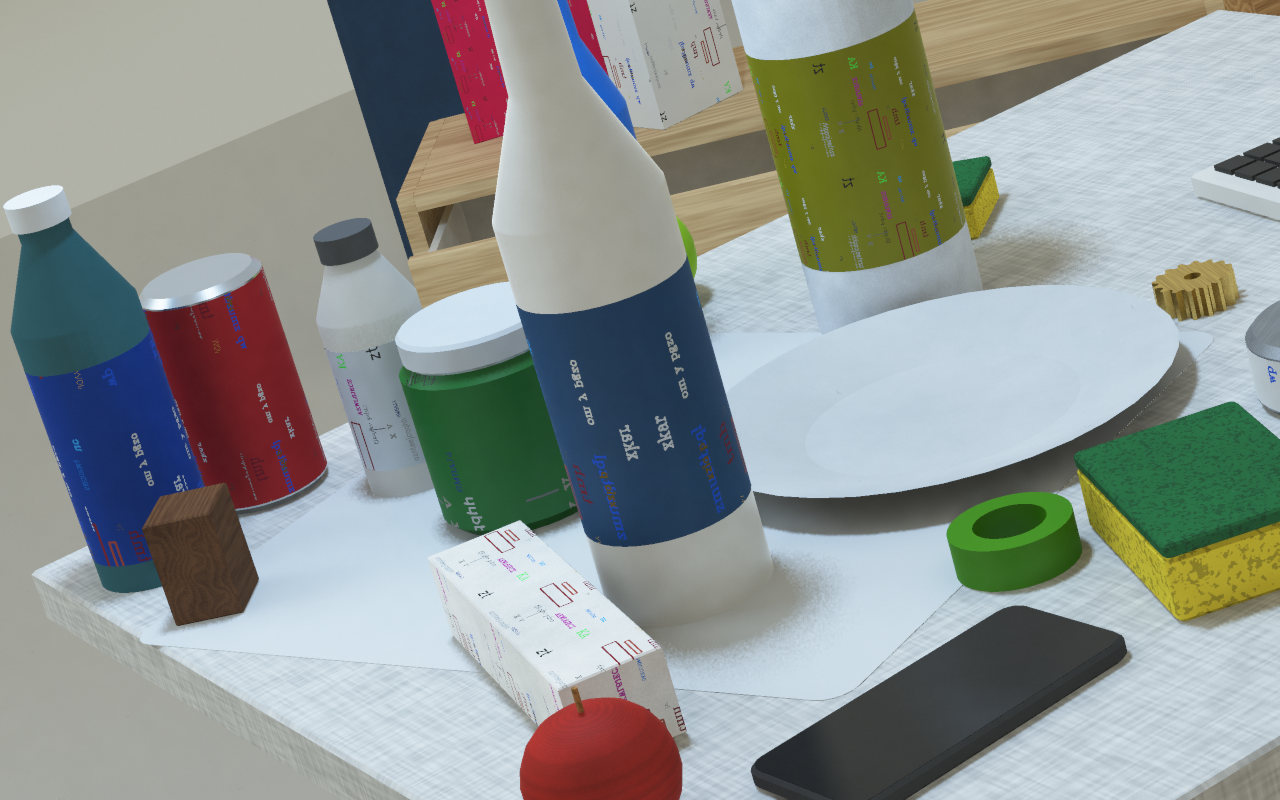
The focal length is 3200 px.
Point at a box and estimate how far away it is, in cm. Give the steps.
Pixel: (548, 628)
Edges: (511, 696), (602, 594)
Span in the image = √((602 - 511)² + (696 - 594)²) = 137 px
True span ≈ 6.0 cm
Depth = focal length × true span / span in the image = 3200 × 6.0 / 137 = 140.1 cm
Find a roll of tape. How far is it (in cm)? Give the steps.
Pixel: (1014, 541)
Edges: (952, 557), (1076, 526)
Span in the image = √((1076 - 952)² + (557 - 526)²) = 128 px
True span ≈ 5.3 cm
Depth = focal length × true span / span in the image = 3200 × 5.3 / 128 = 132.5 cm
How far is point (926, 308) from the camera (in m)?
1.613
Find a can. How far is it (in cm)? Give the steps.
Pixel: (234, 380)
Edges: (194, 261), (275, 506)
Span in the image = √((275 - 194)² + (506 - 261)²) = 258 px
True span ≈ 13.3 cm
Depth = focal length × true span / span in the image = 3200 × 13.3 / 258 = 165.0 cm
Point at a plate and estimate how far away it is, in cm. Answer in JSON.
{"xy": [947, 389], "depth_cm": 154.1}
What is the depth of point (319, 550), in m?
1.578
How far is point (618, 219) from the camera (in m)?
1.323
